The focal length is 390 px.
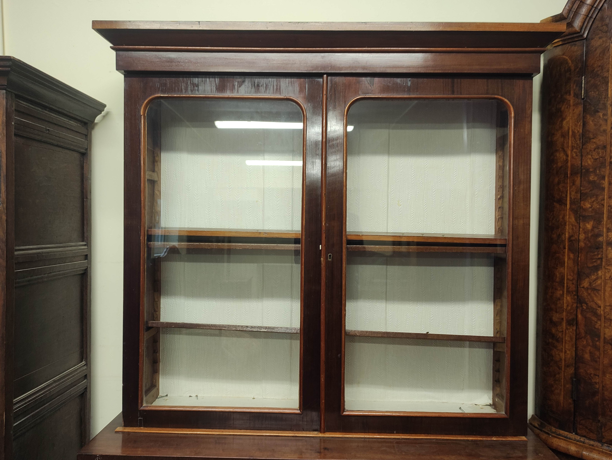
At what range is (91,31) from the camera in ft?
3.95

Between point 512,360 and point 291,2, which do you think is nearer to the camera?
point 512,360

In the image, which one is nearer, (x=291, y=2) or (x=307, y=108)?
(x=307, y=108)

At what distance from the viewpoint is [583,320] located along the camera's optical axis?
0.95 meters

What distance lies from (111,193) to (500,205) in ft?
3.63

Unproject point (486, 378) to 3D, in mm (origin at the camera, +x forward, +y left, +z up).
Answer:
(954, -449, -370)

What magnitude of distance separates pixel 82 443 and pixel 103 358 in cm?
24

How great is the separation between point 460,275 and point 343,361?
1.21 ft

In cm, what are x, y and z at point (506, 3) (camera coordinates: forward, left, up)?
(115, -60, 67)

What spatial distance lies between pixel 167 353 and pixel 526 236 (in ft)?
3.03

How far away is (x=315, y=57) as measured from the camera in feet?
2.92

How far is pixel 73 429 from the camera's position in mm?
1107

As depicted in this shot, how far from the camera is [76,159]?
1119 mm

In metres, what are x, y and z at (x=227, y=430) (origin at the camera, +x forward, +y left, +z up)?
(0.92, 0.19, -0.48)

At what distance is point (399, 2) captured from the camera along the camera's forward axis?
1.16 meters

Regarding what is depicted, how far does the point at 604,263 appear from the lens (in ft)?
3.01

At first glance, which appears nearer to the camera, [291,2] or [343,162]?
[343,162]

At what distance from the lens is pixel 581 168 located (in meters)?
0.95

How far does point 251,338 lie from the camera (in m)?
1.00

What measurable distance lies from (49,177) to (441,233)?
1014 millimetres

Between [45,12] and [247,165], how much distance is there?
0.87m
